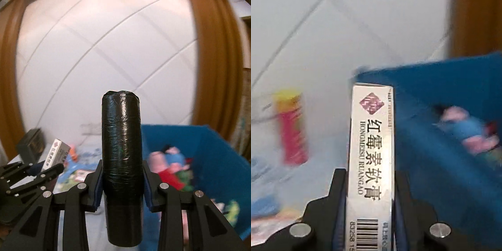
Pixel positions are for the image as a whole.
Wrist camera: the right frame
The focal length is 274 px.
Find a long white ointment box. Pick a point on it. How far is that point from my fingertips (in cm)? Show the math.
Where the fingertips would meet: at (365, 179), depth: about 13.1 cm
Long white ointment box: at (370, 158), depth: about 10.4 cm
Forward = object depth - fingertip depth = 10.4 - 13.1 = -2.7 cm
Right of the fingertips: about 0.2 cm
Down from the fingertips: about -1.6 cm
Total distance = sqrt(forward^2 + right^2 + down^2) = sqrt((-2.7)^2 + 0.2^2 + (-1.6)^2) = 3.1 cm
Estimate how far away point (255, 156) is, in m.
0.761
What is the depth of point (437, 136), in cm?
32.5
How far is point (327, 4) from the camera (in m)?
0.726
